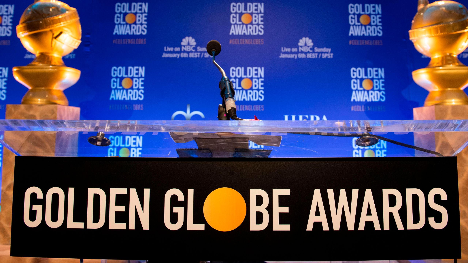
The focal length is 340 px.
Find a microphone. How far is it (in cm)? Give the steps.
Pixel: (223, 86)
Opposite edges: (213, 40), (230, 118)
Apparent span = sqrt((230 - 213)**2 + (118 - 40)**2) = 80 px
Real span ~ 18.8 cm
Depth = focal length * real span / apparent span = 340 * 18.8 / 80 = 79.9 cm
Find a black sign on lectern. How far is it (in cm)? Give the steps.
Pixel: (237, 209)
Opposite edges: (14, 209), (456, 209)
Apparent span = 456 - 14 = 442 px
Real span ~ 75.8 cm
Depth = focal length * real span / apparent span = 340 * 75.8 / 442 = 58.3 cm
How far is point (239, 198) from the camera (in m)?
0.583
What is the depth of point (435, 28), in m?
1.192
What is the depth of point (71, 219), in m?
0.586
